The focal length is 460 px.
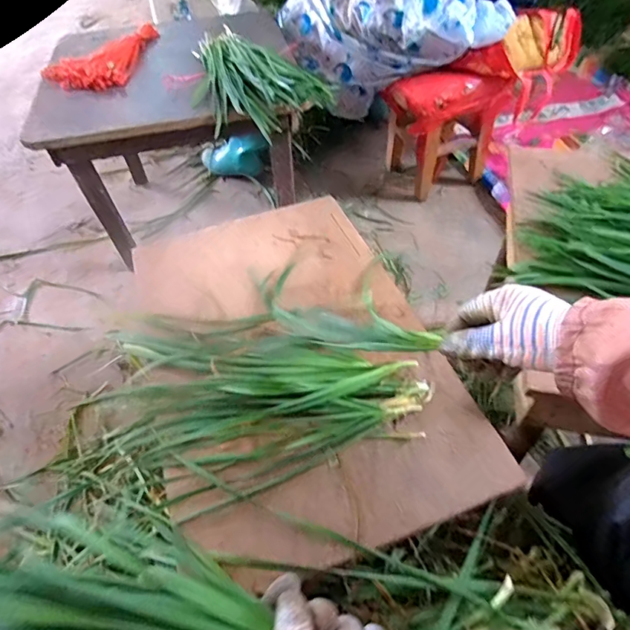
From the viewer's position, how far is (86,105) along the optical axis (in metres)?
0.958

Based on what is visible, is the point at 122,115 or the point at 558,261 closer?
the point at 558,261

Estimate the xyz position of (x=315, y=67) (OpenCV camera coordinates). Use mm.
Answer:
(1, -655, 1205)

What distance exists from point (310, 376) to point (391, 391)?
0.311ft

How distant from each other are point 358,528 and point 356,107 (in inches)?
44.99

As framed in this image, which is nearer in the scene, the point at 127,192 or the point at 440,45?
the point at 440,45

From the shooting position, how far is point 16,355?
107.9 centimetres

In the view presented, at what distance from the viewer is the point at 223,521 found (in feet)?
1.472

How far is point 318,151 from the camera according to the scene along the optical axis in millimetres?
1597

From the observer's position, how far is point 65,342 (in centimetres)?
109.5

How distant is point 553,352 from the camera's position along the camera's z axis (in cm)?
32.4

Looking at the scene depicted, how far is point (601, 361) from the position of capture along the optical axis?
30.0 centimetres

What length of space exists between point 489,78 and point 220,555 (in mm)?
1164

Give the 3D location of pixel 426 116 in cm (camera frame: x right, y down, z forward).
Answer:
(27.4, -49.1, 112.7)

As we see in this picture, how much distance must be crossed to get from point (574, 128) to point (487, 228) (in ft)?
2.009

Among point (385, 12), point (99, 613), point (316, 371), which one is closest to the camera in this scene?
point (99, 613)

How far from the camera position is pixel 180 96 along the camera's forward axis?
986mm

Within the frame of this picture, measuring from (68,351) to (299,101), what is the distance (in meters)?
0.767

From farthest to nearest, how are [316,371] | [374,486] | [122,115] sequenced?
[122,115], [316,371], [374,486]

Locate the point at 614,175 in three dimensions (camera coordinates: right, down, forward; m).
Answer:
(0.465, -0.216, 0.707)

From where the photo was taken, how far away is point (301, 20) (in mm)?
1177

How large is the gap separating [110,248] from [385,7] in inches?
36.45

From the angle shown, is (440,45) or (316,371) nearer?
(316,371)
